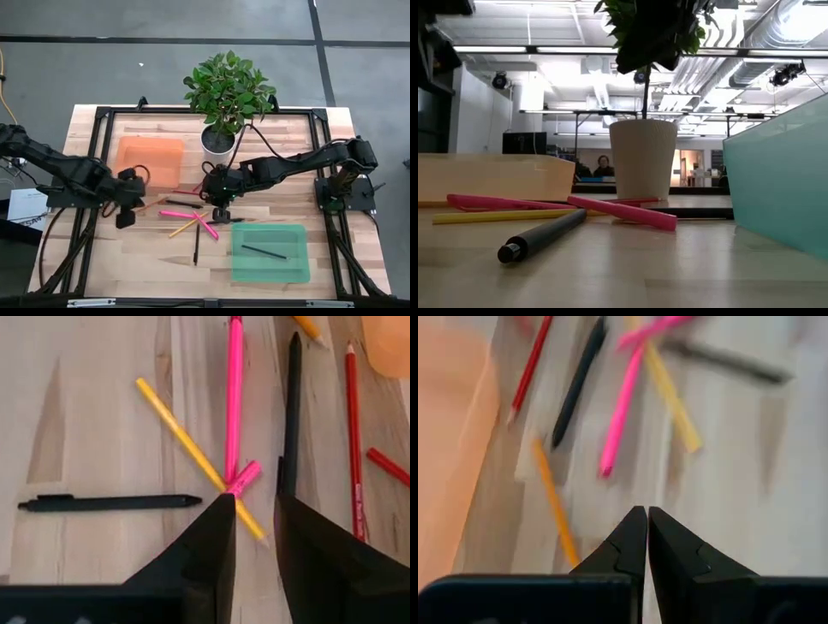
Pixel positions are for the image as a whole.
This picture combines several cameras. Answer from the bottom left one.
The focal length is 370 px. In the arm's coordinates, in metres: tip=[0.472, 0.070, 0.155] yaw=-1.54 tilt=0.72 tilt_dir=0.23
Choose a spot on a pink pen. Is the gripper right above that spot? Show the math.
Pink pen: at (235, 394)
Where the gripper would land: (276, 545)
Offset right in the picture ≈ -0.028 m
Offset up in the picture ≈ 0.113 m
Picture right, in the arm's axes = (cos(yaw), sin(yaw)) = (cos(-1.54), sin(-1.54)) = (0.031, -1.000)
Picture up, in the arm's axes = (-sin(yaw), cos(yaw)) = (1.000, 0.031)
Move = offset right × picture right + offset up × picture up = -0.028 × (0.031, -1.000) + 0.113 × (1.000, 0.031) = (0.112, 0.032) m
Goal = tip + move = (0.472, 0.070) + (0.112, 0.032) = (0.584, 0.102) m
Length of the move = √(0.112² + 0.032²) = 0.116 m
Lined up (within 0.02 m)? 0.116 ≥ 0.02, so no
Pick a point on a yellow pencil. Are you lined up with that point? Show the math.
Yellow pencil: at (195, 453)
Where the gripper would land: (276, 545)
Offset right in the picture ≈ -0.059 m
Offset up in the picture ≈ 0.068 m
Picture right, in the arm's axes = (cos(yaw), sin(yaw)) = (cos(-1.54), sin(-1.54)) = (0.031, -1.000)
Picture up, in the arm's axes = (-sin(yaw), cos(yaw)) = (1.000, 0.031)
Move = offset right × picture right + offset up × picture up = -0.059 × (0.031, -1.000) + 0.068 × (1.000, 0.031) = (0.066, 0.061) m
Goal = tip + move = (0.472, 0.070) + (0.066, 0.061) = (0.538, 0.131) m
Length of the move = √(0.066² + 0.061²) = 0.090 m
Lined up (within 0.02 m)? 0.090 ≥ 0.02, so no
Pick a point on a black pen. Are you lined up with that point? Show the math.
Black pen: at (290, 411)
Where the gripper would land: (276, 545)
Offset right in the picture ≈ 0.015 m
Offset up in the picture ≈ 0.099 m
Picture right, in the arm's axes = (cos(yaw), sin(yaw)) = (cos(-1.54), sin(-1.54)) = (0.031, -1.000)
Picture up, in the arm's axes = (-sin(yaw), cos(yaw)) = (1.000, 0.031)
Move = offset right × picture right + offset up × picture up = 0.015 × (0.031, -1.000) + 0.099 × (1.000, 0.031) = (0.099, -0.012) m
Goal = tip + move = (0.472, 0.070) + (0.099, -0.012) = (0.571, 0.058) m
Length of the move = √(0.099² + (-0.012)²) = 0.100 m
Lined up (within 0.02 m)? 0.100 ≥ 0.02, so no
